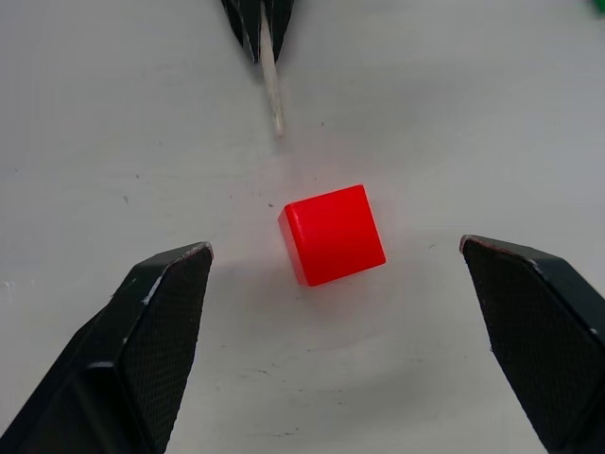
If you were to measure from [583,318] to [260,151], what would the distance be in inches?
4.52

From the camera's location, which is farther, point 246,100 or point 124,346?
point 246,100

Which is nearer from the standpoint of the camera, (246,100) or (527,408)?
(527,408)

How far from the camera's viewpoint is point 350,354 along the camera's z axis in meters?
0.14

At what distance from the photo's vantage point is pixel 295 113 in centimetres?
14.9

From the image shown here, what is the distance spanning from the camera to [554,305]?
64 mm

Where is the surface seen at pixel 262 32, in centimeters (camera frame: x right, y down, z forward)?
(-1.5, -7.1, 13.6)

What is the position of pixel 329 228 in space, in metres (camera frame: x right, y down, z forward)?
(0.009, 0.001, 0.122)

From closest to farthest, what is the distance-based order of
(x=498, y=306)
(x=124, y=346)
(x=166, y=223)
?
(x=124, y=346) < (x=498, y=306) < (x=166, y=223)

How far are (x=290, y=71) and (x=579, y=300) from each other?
0.419 feet

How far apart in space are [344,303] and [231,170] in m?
0.07

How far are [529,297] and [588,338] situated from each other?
1.4cm

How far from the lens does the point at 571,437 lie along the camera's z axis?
0.203ft

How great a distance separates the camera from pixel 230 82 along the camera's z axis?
14.7 centimetres

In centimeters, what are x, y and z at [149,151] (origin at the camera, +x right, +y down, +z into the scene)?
(-5.7, -2.7, 13.8)

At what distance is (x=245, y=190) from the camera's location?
0.468 ft

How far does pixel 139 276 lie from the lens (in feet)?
0.23

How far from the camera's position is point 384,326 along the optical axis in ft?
0.46

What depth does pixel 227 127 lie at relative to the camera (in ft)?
0.47

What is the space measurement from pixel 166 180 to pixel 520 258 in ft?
0.38

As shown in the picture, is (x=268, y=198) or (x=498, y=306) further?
(x=268, y=198)

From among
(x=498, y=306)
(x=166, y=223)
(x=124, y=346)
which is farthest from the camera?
(x=166, y=223)
